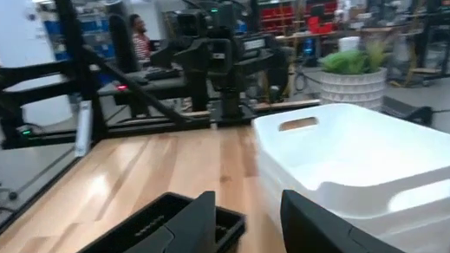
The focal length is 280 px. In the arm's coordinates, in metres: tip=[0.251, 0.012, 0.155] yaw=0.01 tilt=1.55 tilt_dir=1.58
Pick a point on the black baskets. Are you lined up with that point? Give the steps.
Black baskets: at (146, 224)
Where the gripper would land if lowered vertically: below the image
Error right in the image: about -0.109 m
Error up in the image: about 0.169 m
Image right, in the arm's axes = (cos(yaw), sin(yaw)) = (cos(0.01), sin(0.01)) = (1.000, 0.010)
Image up, in the arm's axes = (-sin(yaw), cos(yaw)) = (-0.010, 1.000)
Move = error right * image right + error up * image up = -0.109 * (1.000, 0.010) + 0.169 * (-0.010, 1.000) = (-0.111, 0.168) m
Target = tip + move = (0.251, 0.012) + (-0.111, 0.168) = (0.140, 0.180) m
Length of the move = sqrt((-0.111)^2 + 0.168^2) = 0.201 m
Lined up (within 0.02 m)? 0.201 >= 0.02, so no
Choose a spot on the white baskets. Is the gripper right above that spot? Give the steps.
White baskets: at (368, 171)
Where the gripper would land if lowered vertically: below the image
Error right in the image: about 0.173 m
Error up in the image: about 0.241 m
Image right, in the arm's axes = (cos(yaw), sin(yaw)) = (cos(0.01), sin(0.01)) = (1.000, 0.010)
Image up, in the arm's axes = (-sin(yaw), cos(yaw)) = (-0.010, 1.000)
Move = error right * image right + error up * image up = 0.173 * (1.000, 0.010) + 0.241 * (-0.010, 1.000) = (0.171, 0.243) m
Target = tip + move = (0.251, 0.012) + (0.171, 0.243) = (0.422, 0.255) m
Length of the move = sqrt(0.171^2 + 0.243^2) = 0.297 m
Lined up (within 0.02 m)? 0.297 >= 0.02, so no
